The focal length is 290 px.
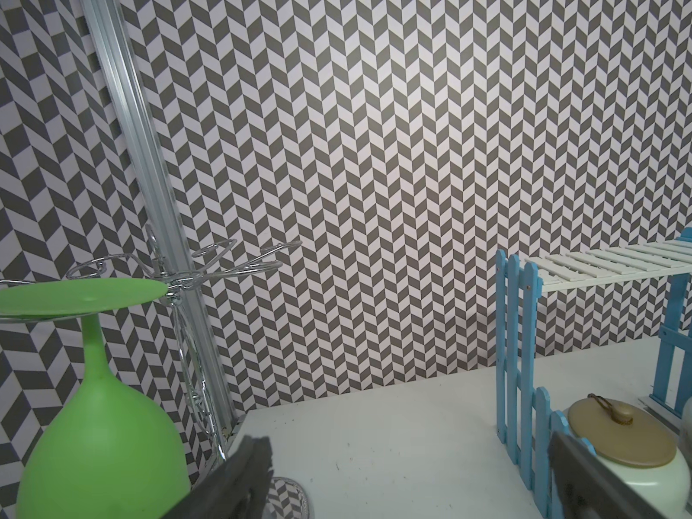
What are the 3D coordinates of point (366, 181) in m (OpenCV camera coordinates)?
(0.046, -0.140, 0.568)

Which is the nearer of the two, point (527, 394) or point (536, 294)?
point (536, 294)

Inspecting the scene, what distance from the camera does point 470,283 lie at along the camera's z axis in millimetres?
603

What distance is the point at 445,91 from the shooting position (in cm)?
53.4

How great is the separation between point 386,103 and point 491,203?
27.8cm

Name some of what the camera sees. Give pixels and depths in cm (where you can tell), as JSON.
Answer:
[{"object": "shelf", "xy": [628, 264]}, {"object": "cream canister", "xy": [628, 454], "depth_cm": 24.3}]

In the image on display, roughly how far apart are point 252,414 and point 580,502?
25.96 inches

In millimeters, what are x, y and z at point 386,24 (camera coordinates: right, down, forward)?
(74, -379, 517)

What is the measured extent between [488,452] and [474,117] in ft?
1.816

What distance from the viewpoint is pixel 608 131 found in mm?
533

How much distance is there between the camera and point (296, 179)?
1.887 feet

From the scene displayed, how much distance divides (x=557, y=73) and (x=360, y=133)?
1.292ft

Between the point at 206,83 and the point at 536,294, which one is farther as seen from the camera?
the point at 206,83

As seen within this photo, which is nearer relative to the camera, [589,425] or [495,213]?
[589,425]

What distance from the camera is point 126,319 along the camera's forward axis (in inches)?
18.60

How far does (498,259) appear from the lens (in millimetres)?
367

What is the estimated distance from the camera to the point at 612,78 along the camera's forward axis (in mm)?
512

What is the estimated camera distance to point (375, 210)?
22.78 inches
